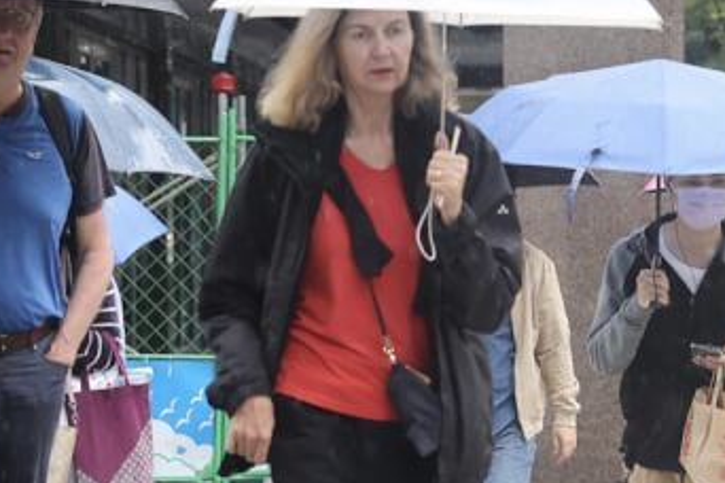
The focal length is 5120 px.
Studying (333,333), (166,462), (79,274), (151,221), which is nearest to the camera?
(333,333)

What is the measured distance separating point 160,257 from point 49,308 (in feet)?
52.4

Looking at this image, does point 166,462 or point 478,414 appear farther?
point 166,462

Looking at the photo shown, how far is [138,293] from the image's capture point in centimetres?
2898

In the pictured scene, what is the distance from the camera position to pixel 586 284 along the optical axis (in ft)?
102

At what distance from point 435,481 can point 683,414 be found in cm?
415

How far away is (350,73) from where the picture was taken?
11745 mm

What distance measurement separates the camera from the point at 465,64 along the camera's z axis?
4219 cm

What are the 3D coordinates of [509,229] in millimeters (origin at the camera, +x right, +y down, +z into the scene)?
(344, -27, 11957)

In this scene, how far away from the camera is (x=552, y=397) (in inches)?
752

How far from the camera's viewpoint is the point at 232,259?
1143 centimetres

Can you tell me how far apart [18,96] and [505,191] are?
1.89 m

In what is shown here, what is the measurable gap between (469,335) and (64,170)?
7.27 ft

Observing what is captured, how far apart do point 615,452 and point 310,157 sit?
1944cm

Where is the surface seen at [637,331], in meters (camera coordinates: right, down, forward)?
(0.84, 0.27, 15.61)

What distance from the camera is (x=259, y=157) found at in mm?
11564

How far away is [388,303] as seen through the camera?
11387mm

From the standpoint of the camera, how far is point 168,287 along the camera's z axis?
2902 centimetres

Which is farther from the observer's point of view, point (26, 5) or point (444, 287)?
point (26, 5)

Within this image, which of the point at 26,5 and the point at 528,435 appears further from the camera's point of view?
the point at 528,435

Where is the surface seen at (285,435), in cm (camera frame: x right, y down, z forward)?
(-17, 43, 1126)

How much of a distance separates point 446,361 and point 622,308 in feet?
14.3

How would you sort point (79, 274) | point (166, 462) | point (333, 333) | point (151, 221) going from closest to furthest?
point (333, 333)
point (79, 274)
point (151, 221)
point (166, 462)
